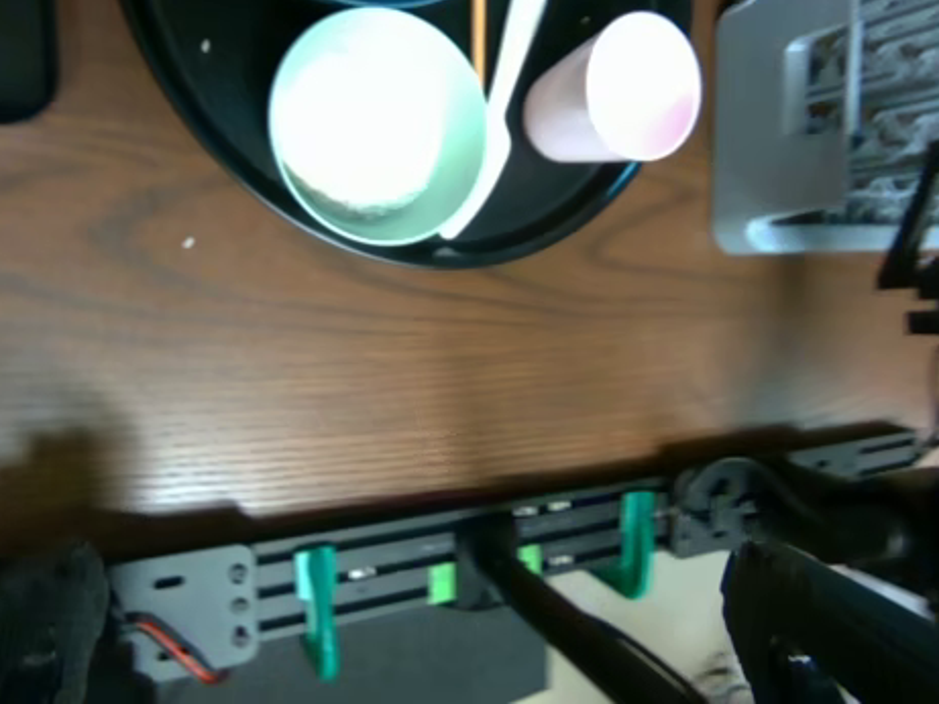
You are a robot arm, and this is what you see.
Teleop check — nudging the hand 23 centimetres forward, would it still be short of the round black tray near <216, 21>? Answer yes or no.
Yes
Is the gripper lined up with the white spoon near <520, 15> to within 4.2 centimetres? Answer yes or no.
No
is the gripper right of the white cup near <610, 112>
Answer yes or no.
No
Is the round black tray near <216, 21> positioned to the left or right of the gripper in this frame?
Left
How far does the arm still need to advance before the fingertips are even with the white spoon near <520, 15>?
38.4 centimetres
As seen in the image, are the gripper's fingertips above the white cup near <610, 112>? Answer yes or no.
No
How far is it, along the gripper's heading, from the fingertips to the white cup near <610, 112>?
31.8 centimetres
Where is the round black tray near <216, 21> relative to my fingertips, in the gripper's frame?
Left by 10.6 centimetres, up by 7.0 centimetres, forward by 31.2 centimetres
